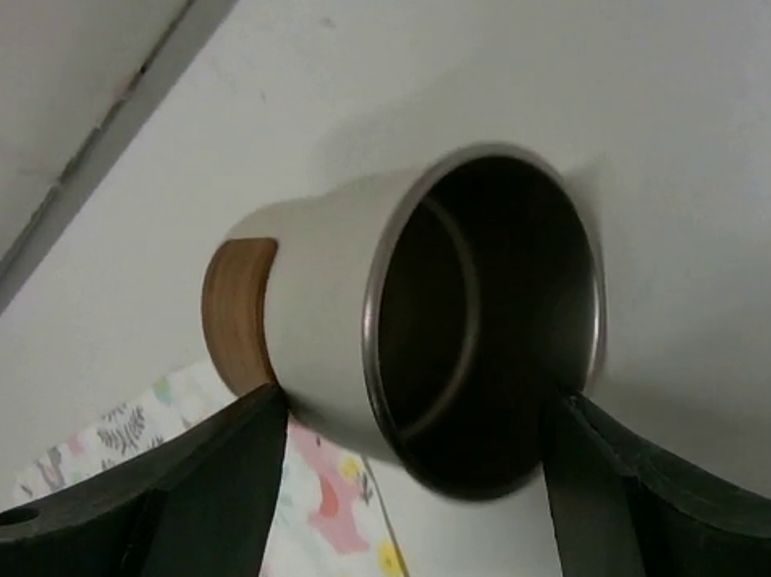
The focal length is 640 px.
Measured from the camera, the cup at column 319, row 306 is 13.0 centimeters away.
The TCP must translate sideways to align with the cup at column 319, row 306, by 1.8 centimeters left.
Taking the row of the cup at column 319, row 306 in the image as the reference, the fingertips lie below it.
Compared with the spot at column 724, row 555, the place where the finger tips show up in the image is higher.
